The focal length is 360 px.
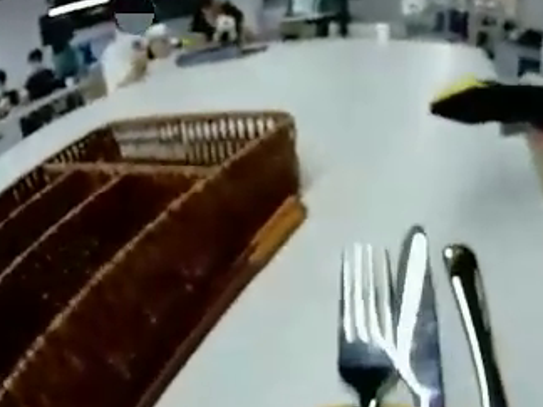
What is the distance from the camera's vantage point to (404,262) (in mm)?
176

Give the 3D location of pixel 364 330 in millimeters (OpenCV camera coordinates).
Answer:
(38, 53, 139)

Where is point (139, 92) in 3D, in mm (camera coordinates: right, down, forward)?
(-380, -315, 926)

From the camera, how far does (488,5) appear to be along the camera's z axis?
3790mm

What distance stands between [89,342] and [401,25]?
5.350 meters

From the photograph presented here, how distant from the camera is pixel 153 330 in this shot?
0.485 ft

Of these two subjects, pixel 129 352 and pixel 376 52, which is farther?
pixel 376 52

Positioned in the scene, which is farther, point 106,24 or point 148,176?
point 106,24

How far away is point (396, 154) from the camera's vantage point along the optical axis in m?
0.302

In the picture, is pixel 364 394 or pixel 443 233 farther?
pixel 443 233

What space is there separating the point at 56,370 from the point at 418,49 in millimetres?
1287

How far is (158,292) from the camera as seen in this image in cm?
15.2

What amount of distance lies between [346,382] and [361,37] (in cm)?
180.4

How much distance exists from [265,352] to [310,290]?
0.138 ft

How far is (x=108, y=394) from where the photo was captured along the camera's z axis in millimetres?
121

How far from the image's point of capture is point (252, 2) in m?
4.760

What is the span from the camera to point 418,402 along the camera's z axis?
10.8 cm

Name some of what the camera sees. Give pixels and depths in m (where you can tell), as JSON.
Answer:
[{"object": "brown wicker tray", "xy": [66, 297]}, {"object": "fork", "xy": [367, 322], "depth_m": 0.143}]
